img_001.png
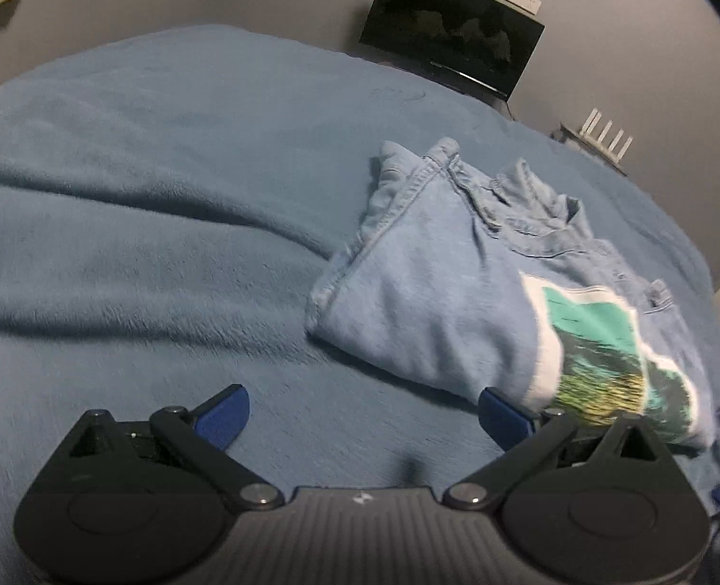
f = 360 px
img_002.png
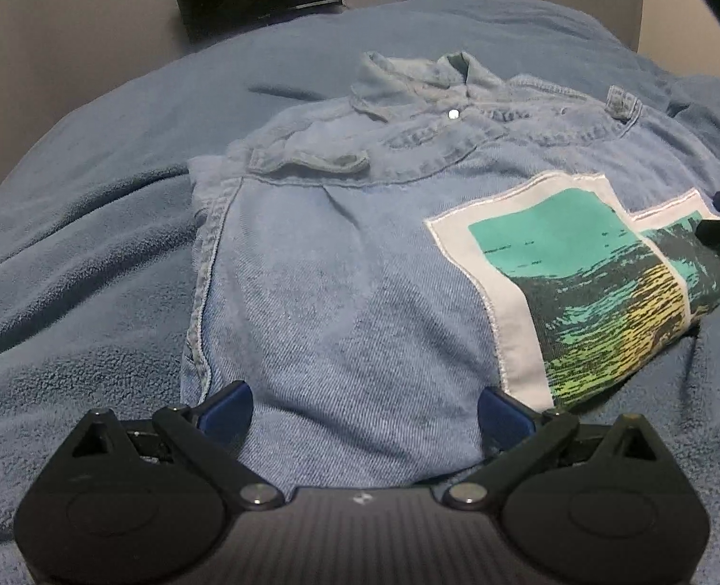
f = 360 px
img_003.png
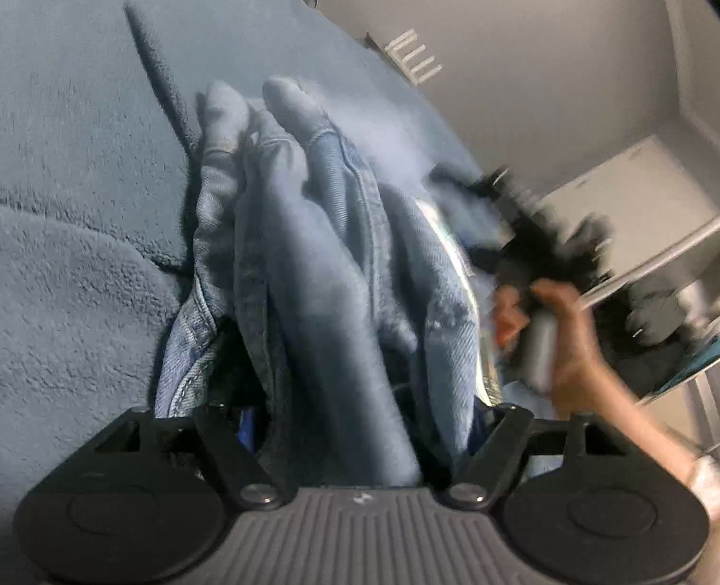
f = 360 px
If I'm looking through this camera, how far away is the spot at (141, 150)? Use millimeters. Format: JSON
{"result_mm": 149}

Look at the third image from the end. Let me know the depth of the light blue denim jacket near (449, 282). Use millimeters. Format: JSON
{"result_mm": 226}

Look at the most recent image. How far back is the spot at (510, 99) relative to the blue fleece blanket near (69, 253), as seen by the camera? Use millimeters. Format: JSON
{"result_mm": 1545}

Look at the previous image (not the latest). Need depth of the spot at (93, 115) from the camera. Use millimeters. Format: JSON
{"result_mm": 562}

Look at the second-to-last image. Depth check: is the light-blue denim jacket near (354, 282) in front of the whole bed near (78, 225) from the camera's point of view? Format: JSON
{"result": true}

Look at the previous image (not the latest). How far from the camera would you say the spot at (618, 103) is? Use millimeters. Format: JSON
{"result_mm": 289}

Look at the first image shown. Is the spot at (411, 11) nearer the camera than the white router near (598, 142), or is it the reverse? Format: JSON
{"result": "spot at (411, 11)"}

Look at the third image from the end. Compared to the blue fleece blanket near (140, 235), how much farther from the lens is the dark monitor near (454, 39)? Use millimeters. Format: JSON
{"result_mm": 1059}

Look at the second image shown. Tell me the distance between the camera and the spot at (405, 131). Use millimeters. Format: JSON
{"result_mm": 284}

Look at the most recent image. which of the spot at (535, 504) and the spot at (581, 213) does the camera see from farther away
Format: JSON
{"result": "spot at (581, 213)"}

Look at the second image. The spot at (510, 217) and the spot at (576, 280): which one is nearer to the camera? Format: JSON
{"result": "spot at (576, 280)"}

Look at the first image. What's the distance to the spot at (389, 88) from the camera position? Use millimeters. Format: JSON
{"result_mm": 628}

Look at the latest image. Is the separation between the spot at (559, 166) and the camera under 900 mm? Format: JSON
{"result": false}

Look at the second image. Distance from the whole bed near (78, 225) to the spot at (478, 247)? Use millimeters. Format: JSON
{"result_mm": 295}

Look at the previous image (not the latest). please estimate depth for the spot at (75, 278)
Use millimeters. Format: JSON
{"result_mm": 175}

